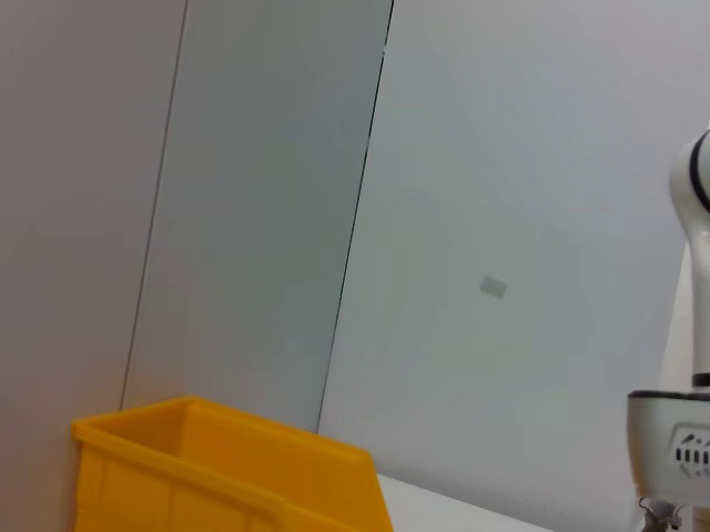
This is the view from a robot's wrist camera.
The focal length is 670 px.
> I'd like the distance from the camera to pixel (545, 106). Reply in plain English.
The distance between the lens and pixel (545, 106) is 85.4 cm.
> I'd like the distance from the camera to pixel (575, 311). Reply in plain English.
The distance between the lens and pixel (575, 311) is 83.8 cm.
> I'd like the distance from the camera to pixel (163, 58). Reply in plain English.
The distance between the lens and pixel (163, 58) is 52.1 cm.
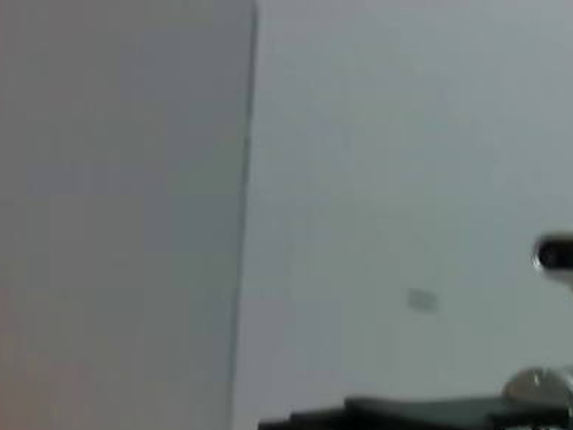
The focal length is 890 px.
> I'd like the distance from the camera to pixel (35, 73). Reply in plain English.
The distance between the lens and pixel (35, 73) is 63.7 cm.
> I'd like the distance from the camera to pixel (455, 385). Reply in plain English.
The distance between the lens and pixel (455, 385) is 88.1 cm.
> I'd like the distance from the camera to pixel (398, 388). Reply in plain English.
The distance between the lens and pixel (398, 388) is 89.8 cm.
